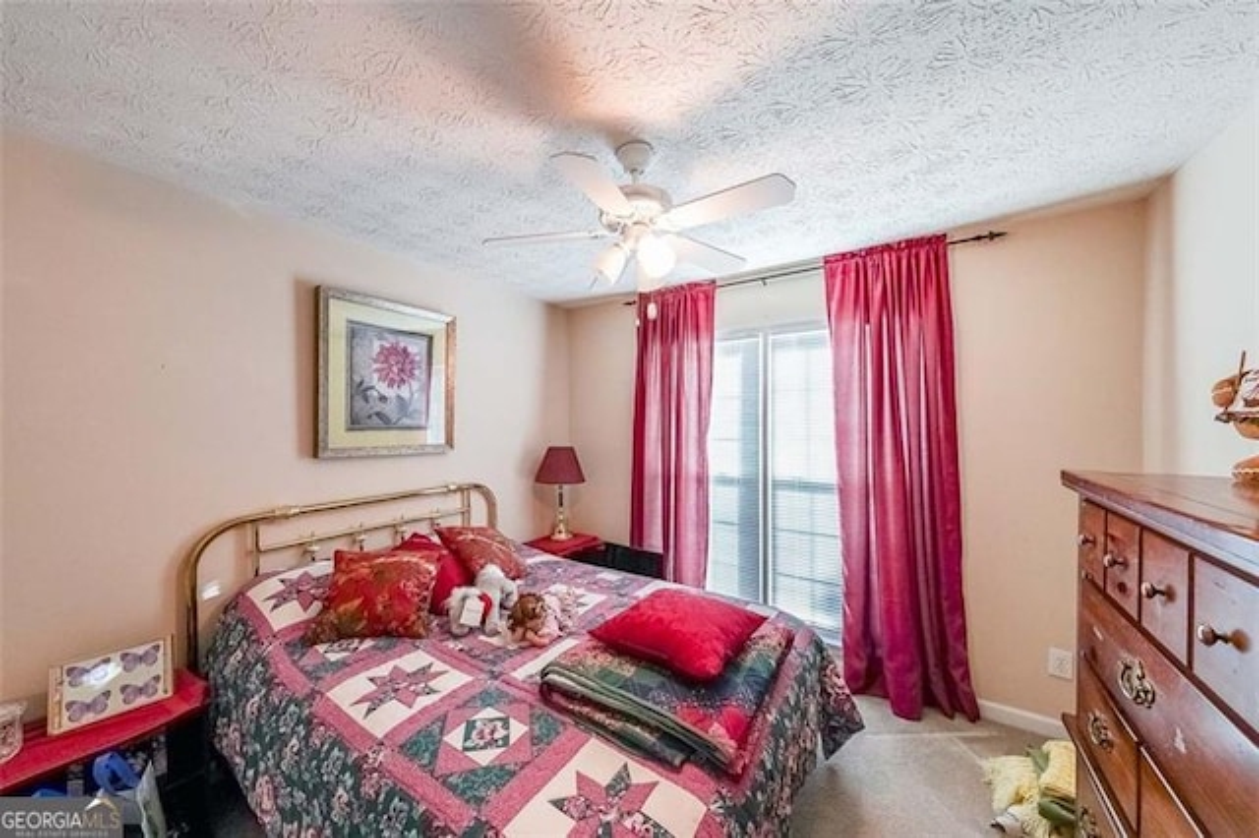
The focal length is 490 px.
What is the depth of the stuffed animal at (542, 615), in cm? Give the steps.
Edge pixels: (507, 618), (568, 618)
True size ≈ 24.7 cm
Apparent size = 568 - 507 = 61 px
Distance = focal length × true size / apparent size = 490 × 24.7 / 61 = 198.4 cm
